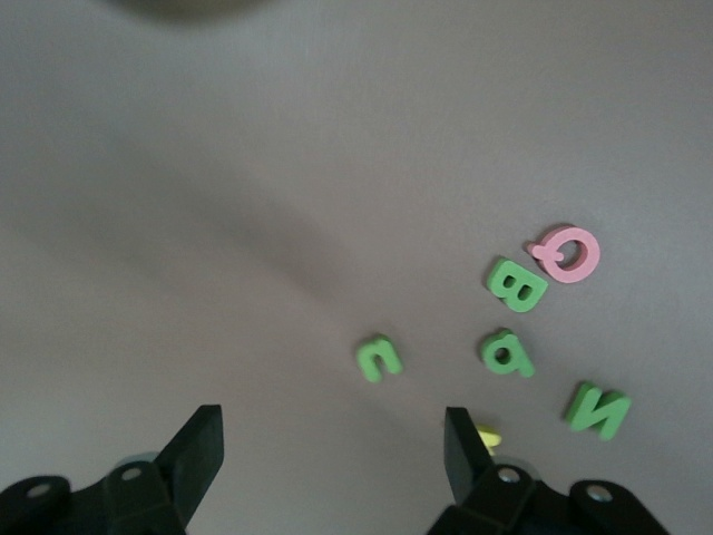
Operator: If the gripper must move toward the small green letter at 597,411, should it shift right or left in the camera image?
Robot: right
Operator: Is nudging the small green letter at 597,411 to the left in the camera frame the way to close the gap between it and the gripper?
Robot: yes
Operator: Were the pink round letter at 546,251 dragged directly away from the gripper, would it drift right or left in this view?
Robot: right
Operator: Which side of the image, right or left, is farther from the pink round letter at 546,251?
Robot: left
